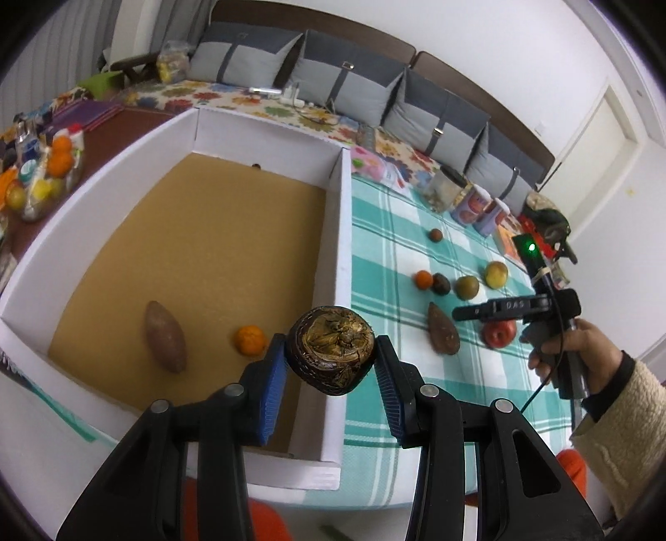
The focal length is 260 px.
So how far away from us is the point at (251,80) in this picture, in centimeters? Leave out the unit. 100.7
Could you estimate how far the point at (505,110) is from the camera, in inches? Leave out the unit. 43.6
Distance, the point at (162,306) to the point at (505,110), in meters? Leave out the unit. 1.923
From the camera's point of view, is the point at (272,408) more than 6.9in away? no
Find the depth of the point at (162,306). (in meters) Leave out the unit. 0.221
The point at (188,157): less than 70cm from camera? yes
